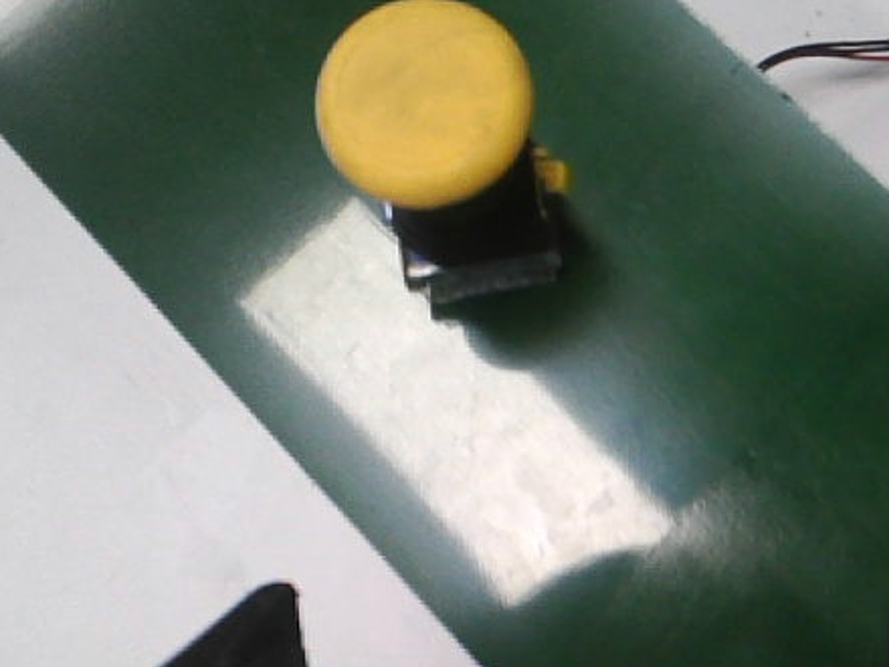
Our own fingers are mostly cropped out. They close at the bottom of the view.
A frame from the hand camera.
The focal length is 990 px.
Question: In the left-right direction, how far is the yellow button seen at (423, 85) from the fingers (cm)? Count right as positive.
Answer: -3.0

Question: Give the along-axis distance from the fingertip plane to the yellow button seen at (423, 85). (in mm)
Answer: 67

